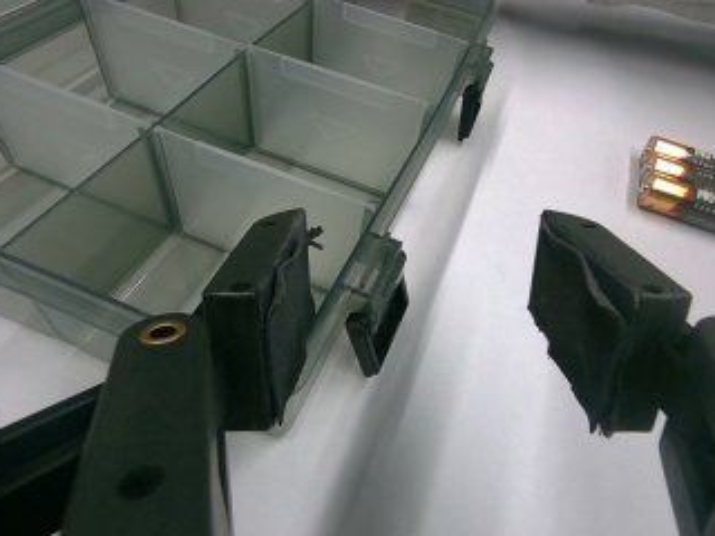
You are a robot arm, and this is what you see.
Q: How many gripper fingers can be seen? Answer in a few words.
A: Two gripper fingers.
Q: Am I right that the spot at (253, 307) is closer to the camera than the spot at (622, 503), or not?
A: yes
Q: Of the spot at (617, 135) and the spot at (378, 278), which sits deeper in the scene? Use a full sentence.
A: Of the spot at (617, 135) and the spot at (378, 278), the one with the larger depth is the spot at (617, 135).
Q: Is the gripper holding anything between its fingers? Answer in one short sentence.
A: No, the gripper is open with nothing held between its fingers.
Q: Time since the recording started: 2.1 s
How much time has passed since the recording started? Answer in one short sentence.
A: 2.1 s have passed since the recording started.
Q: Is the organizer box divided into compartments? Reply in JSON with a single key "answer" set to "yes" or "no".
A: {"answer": "yes"}
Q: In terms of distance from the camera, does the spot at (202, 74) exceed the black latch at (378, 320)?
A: yes
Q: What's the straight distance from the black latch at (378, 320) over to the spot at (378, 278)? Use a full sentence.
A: Measured in 3D, the distance from the black latch at (378, 320) to the spot at (378, 278) is 12 millimeters.
